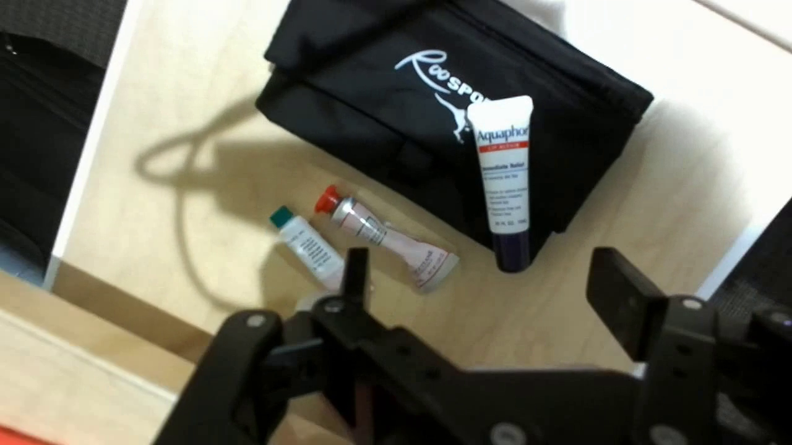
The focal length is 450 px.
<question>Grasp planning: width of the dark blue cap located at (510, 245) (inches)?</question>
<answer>Around 0.6 in</answer>
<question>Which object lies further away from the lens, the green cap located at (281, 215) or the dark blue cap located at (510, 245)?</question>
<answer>The green cap</answer>
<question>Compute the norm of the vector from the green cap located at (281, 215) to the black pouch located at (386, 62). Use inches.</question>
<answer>Around 3.9 in</answer>
